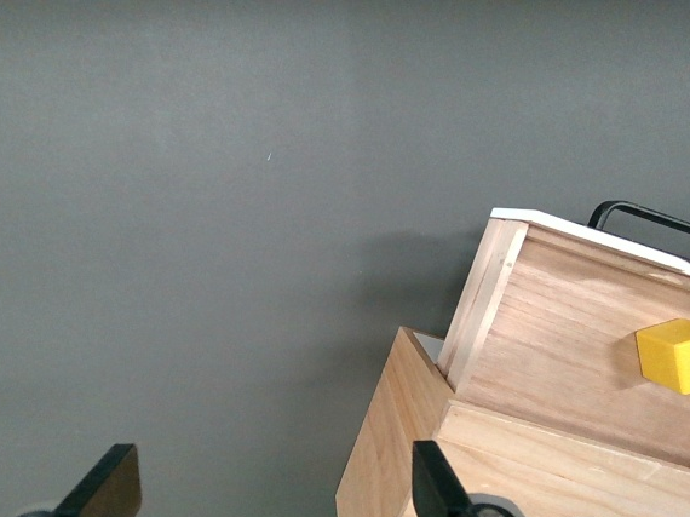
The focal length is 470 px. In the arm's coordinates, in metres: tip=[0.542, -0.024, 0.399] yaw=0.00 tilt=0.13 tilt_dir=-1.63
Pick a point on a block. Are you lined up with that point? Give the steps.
Block: at (662, 344)
Spot straight below the gripper: (301, 272)
Offset right in the image ≈ 0.325 m
Offset up in the image ≈ -0.044 m
Image right, in the arm's axes = (cos(yaw), sin(yaw)) = (cos(0.00), sin(0.00)) = (1.000, 0.000)
Image up, in the arm's axes = (-sin(yaw), cos(yaw)) = (0.000, 1.000)
Move = offset right × image right + offset up × image up = 0.325 × (1.000, 0.000) + (-0.044) × (0.000, 1.000) = (0.325, -0.044) m
Goal = tip + move = (0.542, -0.024) + (0.325, -0.044) = (0.867, -0.068) m
Distance to move = √(0.325² + (-0.044)²) = 0.328 m
Lined up (within 0.02 m)? 0.328 ≥ 0.02, so no
